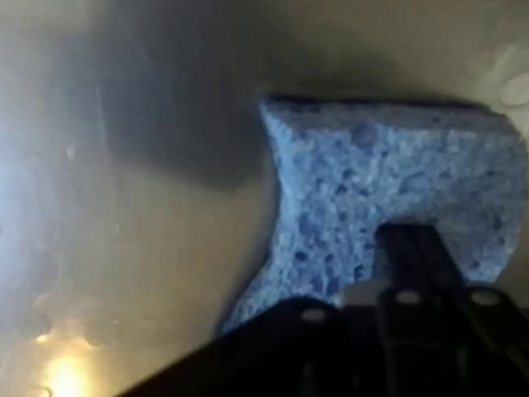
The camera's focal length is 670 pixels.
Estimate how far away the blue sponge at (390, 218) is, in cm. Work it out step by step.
Real size ~ 6.5 cm
Endpoints: (275, 215), (521, 223)
Apparent size = sqrt((521 - 275)**2 + (223 - 215)**2) = 246 px
Distance = focal length * real size / apparent size = 670 * 6.5 / 246 = 17.7 cm
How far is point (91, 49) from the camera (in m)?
0.148
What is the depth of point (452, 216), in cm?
17.2
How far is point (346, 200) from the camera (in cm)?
16.5
